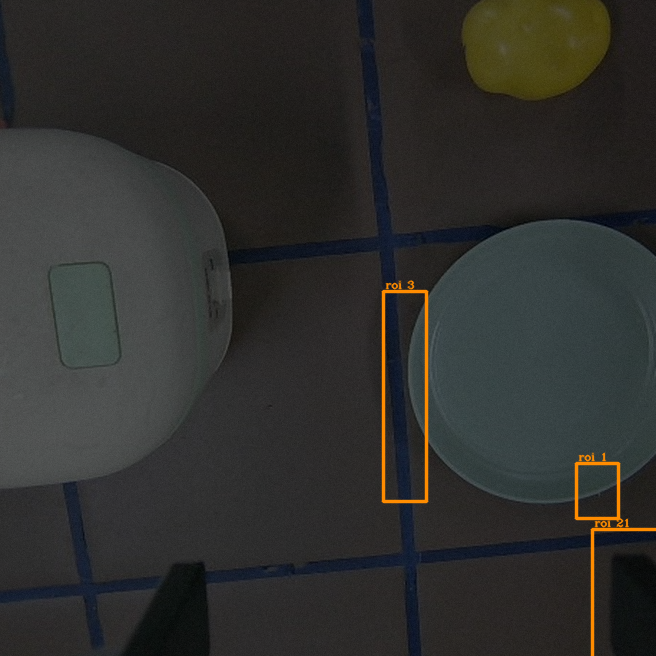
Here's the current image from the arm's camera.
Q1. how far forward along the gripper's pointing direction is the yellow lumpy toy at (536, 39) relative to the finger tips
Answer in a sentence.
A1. The approach depth from the fingertips to the yellow lumpy toy at (536, 39) is about 26.1 centimeters.

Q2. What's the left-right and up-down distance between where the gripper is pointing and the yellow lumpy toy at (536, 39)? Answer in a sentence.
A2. Getting the TCP in line with the yellow lumpy toy at (536, 39) takes 9.7 centimeters right and 21.3 centimeters up.

